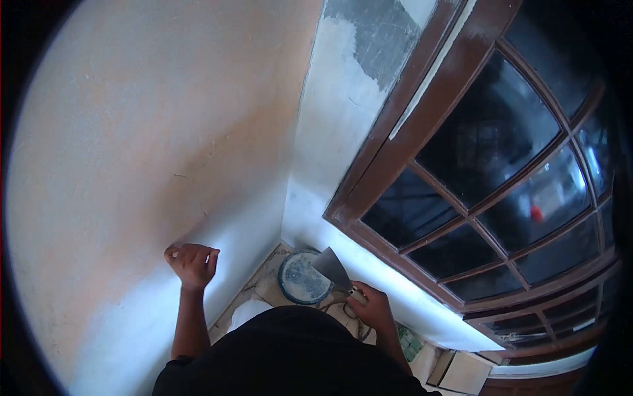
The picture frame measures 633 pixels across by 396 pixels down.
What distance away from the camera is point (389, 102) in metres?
0.351

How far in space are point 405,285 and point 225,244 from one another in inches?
30.57

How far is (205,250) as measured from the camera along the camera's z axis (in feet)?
1.155

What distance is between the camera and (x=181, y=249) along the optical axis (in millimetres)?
341

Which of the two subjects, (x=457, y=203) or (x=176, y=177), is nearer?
(x=176, y=177)

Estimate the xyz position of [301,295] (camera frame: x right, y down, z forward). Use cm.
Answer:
(-8.3, 46.9, 99.8)

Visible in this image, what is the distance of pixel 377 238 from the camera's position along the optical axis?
747 mm

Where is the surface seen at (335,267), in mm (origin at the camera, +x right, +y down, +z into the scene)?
(44, 150, 490)

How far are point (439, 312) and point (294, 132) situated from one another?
106.4cm

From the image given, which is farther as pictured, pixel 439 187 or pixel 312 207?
pixel 312 207

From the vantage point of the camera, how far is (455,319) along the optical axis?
75.0 centimetres

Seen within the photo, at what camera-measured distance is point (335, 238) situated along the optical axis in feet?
3.006

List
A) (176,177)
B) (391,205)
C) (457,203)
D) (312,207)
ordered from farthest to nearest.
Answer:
1. (312,207)
2. (391,205)
3. (457,203)
4. (176,177)

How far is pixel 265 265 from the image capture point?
1.368m

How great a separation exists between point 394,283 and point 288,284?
544 mm

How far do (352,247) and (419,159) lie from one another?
512mm

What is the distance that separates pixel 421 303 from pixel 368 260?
15.38 inches

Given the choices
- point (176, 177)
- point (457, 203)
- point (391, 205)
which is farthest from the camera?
point (391, 205)

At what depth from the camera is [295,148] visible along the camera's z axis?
61.6 centimetres

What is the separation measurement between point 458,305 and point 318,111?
985 millimetres

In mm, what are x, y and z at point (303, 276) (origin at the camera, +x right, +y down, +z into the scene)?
(-74, 376, 1054)

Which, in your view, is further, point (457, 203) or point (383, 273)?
point (383, 273)

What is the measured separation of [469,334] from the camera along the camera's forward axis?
75.1 cm
